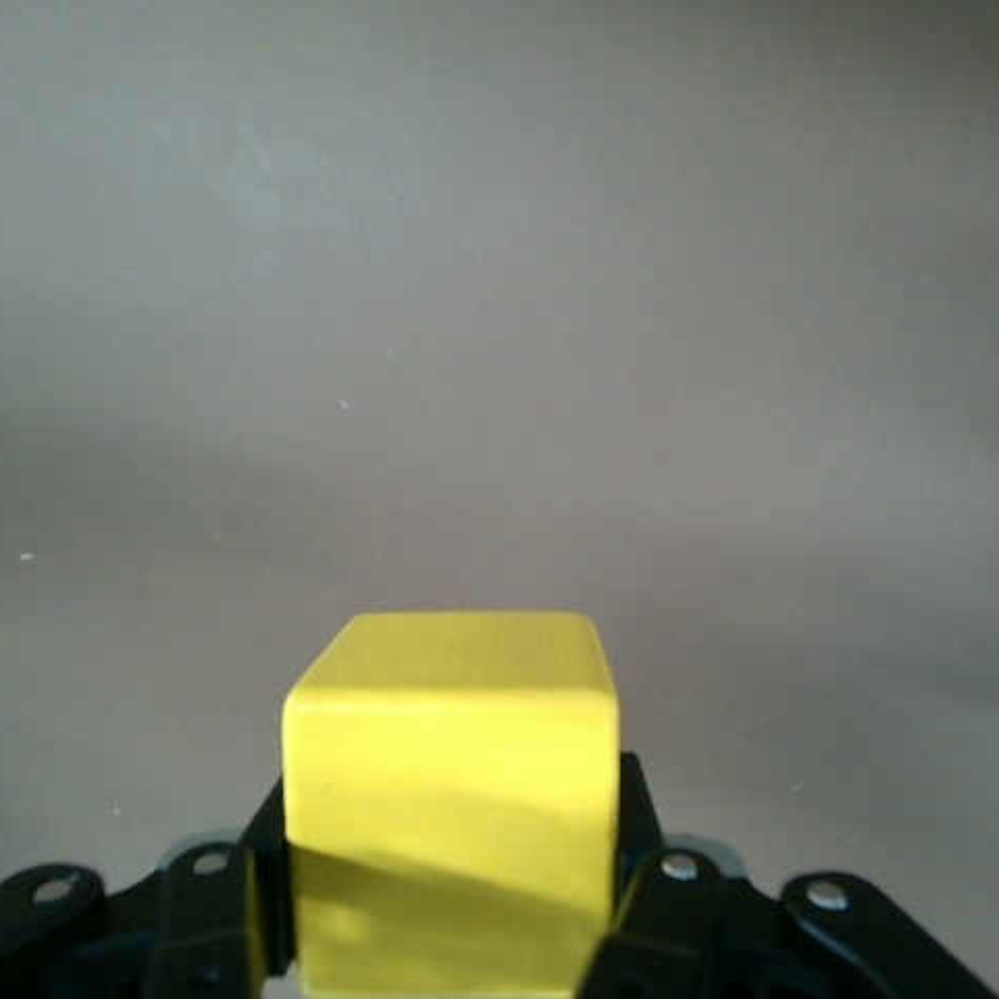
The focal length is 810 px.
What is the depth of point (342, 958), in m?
0.13
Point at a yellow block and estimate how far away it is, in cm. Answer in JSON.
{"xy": [452, 737], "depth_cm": 12.5}
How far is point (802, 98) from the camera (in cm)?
35.0
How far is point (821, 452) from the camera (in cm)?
37.5
